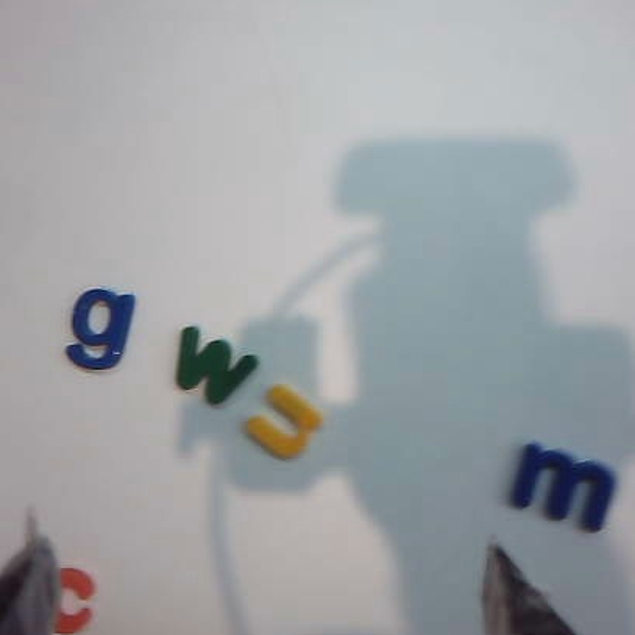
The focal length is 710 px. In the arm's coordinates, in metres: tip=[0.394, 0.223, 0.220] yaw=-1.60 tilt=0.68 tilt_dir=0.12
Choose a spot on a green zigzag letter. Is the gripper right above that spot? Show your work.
Green zigzag letter: at (206, 365)
Spot straight below the gripper: (370, 433)
Gap right in the image ≈ -0.064 m
Gap up in the image ≈ 0.025 m
Image right, in the arm's axes = (cos(yaw), sin(yaw)) = (cos(-1.60), sin(-1.60)) = (-0.029, -1.000)
Image up, in the arm's axes = (-sin(yaw), cos(yaw)) = (1.000, -0.029)
Move = gap right * image right + gap up * image up = -0.064 * (-0.029, -1.000) + 0.025 * (1.000, -0.029) = (0.027, 0.063) m
Target = tip + move = (0.394, 0.223) + (0.027, 0.063) = (0.421, 0.286) m
Distance to move = sqrt(0.027^2 + 0.063^2) = 0.069 m
Lined up (within 0.02 m)? 0.069 >= 0.02, so no
